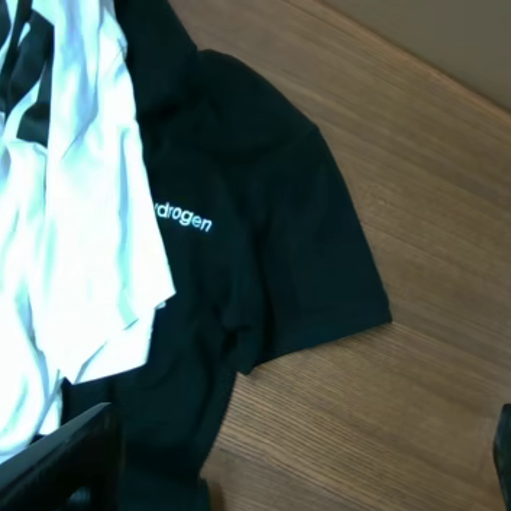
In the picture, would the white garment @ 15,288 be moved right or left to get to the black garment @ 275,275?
right
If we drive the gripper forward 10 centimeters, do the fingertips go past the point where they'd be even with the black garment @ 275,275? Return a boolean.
false
